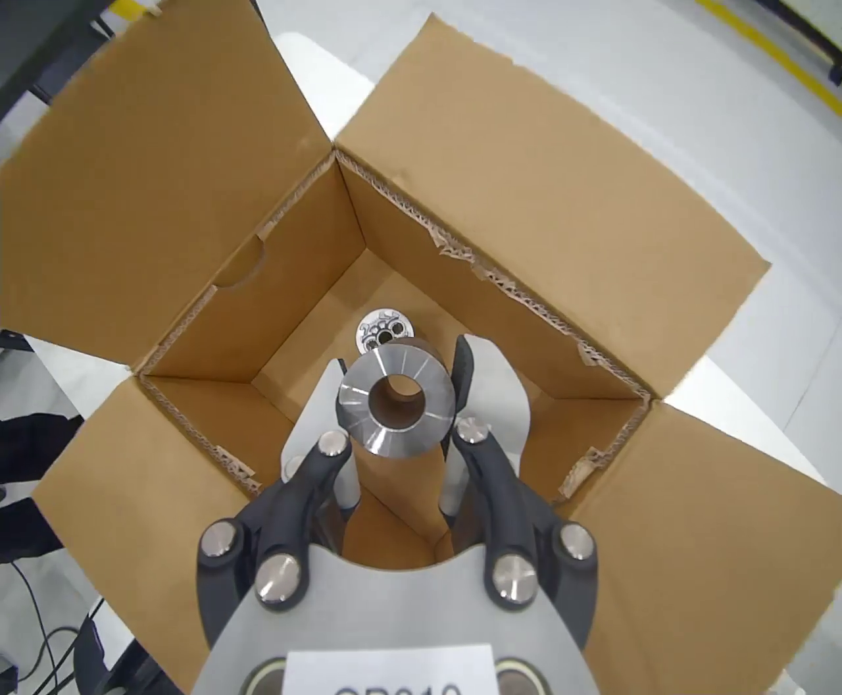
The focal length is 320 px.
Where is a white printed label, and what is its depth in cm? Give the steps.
Pixel: (437, 669)
Opposite edges: (285, 669), (494, 669)
Span in the image = 494 − 285 = 209 px
Physical span ≈ 3.3 cm
Depth = focal length × physical span ÷ span in the image = 320 × 3.3 ÷ 209 = 5.1 cm
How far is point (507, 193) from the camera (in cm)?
22.5
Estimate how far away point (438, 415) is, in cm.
10.1
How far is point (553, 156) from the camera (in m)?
0.219
